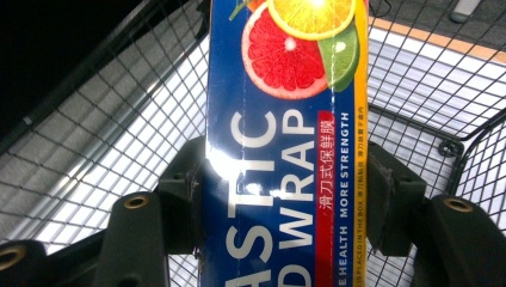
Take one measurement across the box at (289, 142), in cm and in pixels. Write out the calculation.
Actual size ≈ 4.5 cm
Edges: (207, 142), (366, 143)
Size in the image = sqrt((366 - 207)^2 + (143 - 142)^2) = 159 px
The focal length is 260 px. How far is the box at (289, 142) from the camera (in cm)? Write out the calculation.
Depth = focal length * actual size / size in the image = 260 * 4.5 / 159 = 7.4 cm
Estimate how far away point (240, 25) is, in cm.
7.6
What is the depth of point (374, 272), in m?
0.201
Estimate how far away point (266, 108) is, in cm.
7.2
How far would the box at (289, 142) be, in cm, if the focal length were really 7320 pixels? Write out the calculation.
Depth = focal length * actual size / size in the image = 7320 * 4.5 / 159 = 207.2 cm
